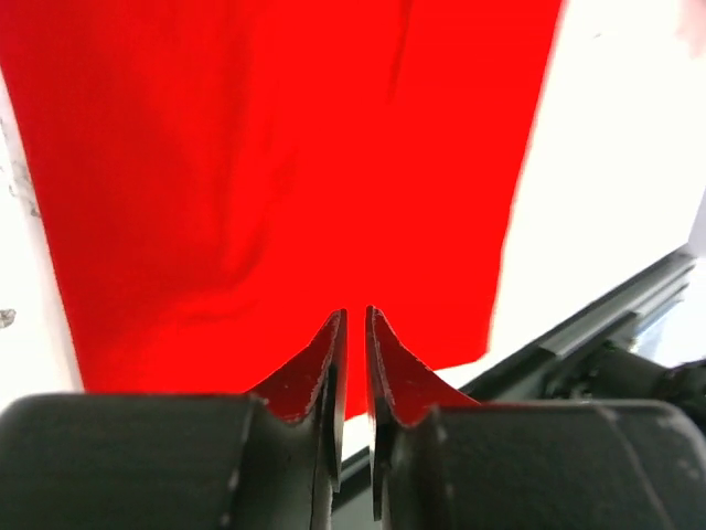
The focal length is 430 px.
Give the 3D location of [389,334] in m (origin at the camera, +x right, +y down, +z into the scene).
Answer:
(0.008, 0.018, 0.119)

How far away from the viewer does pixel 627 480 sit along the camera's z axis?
0.030 m

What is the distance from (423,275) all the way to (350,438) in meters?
0.102

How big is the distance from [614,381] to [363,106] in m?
0.389

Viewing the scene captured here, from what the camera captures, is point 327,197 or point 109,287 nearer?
point 109,287

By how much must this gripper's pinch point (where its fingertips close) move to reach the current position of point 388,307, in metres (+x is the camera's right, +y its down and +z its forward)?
(0.017, 0.003, 0.079)

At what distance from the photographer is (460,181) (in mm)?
233

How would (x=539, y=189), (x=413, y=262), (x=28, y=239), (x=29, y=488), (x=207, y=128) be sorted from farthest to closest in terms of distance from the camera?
(x=539, y=189) → (x=413, y=262) → (x=207, y=128) → (x=28, y=239) → (x=29, y=488)

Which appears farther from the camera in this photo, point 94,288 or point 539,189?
point 539,189

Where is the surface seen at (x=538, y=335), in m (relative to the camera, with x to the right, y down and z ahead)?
(0.153, 0.058, 0.368)

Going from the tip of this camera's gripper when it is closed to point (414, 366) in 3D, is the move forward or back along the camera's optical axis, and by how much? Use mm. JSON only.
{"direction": "back", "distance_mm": 54}

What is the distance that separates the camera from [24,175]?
0.387 feet

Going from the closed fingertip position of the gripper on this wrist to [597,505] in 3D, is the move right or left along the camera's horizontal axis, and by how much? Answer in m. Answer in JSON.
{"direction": "right", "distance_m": 0.018}

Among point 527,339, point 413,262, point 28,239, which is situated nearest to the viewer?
point 28,239

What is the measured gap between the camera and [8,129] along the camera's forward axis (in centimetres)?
11.3

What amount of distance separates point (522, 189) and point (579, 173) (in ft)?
0.247

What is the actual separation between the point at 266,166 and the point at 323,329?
2.78 inches

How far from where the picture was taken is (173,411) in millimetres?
33

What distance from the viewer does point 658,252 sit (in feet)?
1.661

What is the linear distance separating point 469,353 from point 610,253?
0.711 feet

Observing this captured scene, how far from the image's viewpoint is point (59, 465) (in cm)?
3.1

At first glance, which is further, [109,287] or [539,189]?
[539,189]

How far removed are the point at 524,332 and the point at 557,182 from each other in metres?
0.120

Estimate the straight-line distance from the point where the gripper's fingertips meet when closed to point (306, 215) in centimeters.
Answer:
5.2

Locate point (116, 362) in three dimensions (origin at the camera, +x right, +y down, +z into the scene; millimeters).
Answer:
(-83, 33, 147)

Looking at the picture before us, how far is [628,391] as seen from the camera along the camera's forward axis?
0.409 m

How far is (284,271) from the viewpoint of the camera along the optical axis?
179 mm
